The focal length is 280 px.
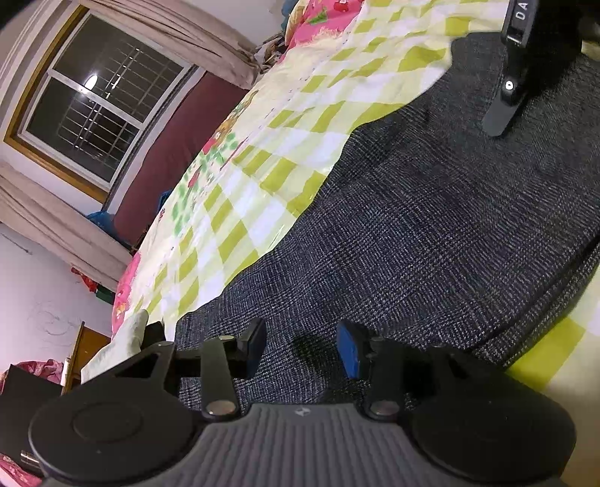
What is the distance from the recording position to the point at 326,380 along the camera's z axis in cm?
13.3

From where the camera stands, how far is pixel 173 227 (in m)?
0.747

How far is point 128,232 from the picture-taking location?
2.066 m

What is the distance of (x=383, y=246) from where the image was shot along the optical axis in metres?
0.154

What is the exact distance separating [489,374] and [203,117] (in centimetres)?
221.7

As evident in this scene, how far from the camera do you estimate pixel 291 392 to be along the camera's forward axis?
139 millimetres

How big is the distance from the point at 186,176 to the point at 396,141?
1.068m

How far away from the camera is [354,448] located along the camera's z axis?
0.046 meters

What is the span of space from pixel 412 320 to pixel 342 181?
124 mm

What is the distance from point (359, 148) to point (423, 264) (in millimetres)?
118

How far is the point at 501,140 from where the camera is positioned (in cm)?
12.5

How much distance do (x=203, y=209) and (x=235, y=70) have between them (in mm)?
1704

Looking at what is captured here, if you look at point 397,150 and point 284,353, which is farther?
point 397,150

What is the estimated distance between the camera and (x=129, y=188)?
1.941 metres

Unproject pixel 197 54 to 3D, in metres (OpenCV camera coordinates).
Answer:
(-0.785, -1.506, 1.533)

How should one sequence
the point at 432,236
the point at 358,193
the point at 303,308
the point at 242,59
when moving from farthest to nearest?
the point at 242,59
the point at 358,193
the point at 303,308
the point at 432,236

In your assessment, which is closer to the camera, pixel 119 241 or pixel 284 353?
pixel 284 353

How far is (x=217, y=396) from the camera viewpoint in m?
0.063

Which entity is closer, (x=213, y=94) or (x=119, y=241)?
(x=213, y=94)

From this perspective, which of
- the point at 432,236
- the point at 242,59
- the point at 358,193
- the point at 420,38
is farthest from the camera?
the point at 242,59

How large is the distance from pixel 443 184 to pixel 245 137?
582 millimetres

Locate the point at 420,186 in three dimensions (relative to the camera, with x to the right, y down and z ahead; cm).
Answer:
(7.2, -4.5, 15.8)

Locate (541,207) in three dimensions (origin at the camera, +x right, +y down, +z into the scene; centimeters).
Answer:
(11.4, -2.5, 9.6)
